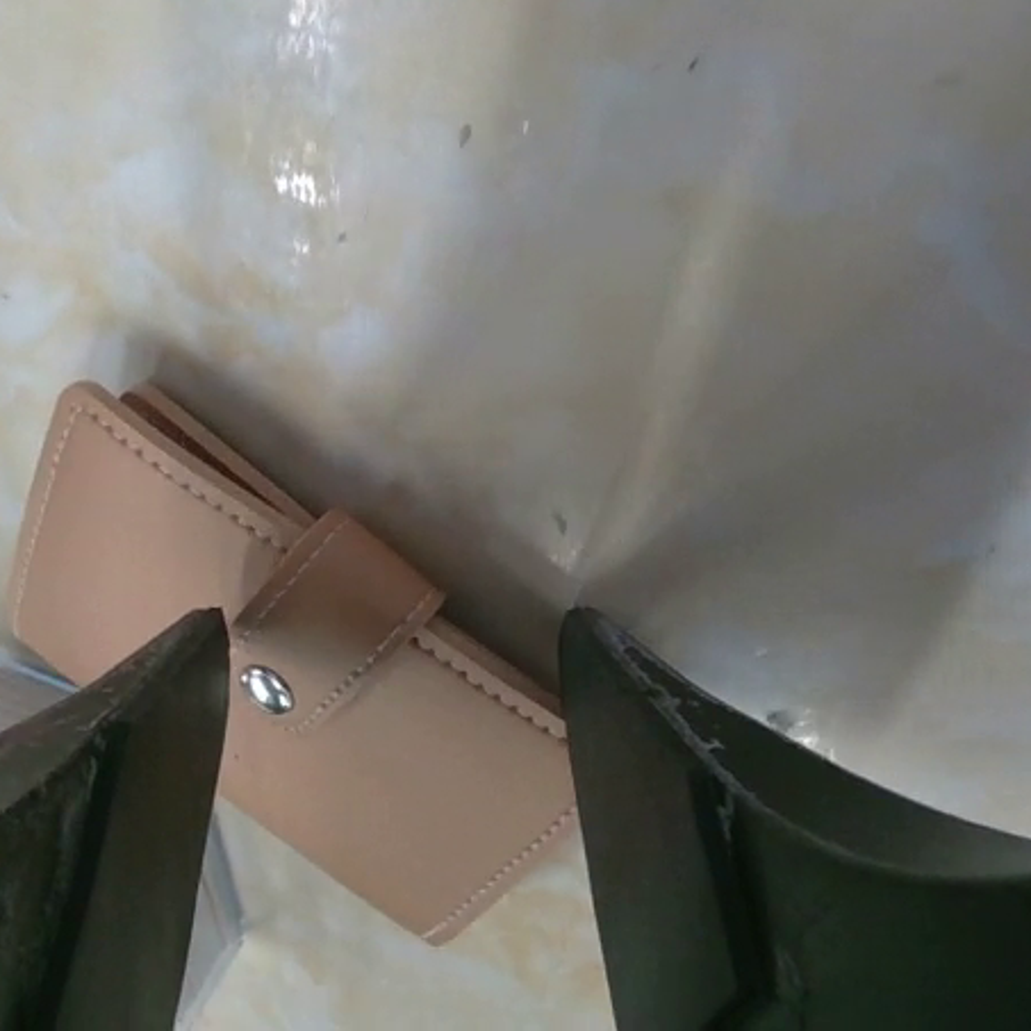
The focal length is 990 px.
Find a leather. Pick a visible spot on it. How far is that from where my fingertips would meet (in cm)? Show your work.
Where the fingertips would meet: at (395, 628), depth ≈ 14.9 cm
Leather: at (403, 779), depth ≈ 16.3 cm
Ahead = object depth - fingertip depth = 16.3 - 14.9 = 1.4 cm
Right of the fingertips ≈ 0.1 cm
Down from the fingertips ≈ 2.7 cm
Distance = √(ahead² + right² + down²) = √(1.4² + 0.1² + 2.7²) = 3.0 cm
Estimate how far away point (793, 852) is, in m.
0.07
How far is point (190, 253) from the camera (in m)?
0.14
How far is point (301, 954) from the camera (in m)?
0.26
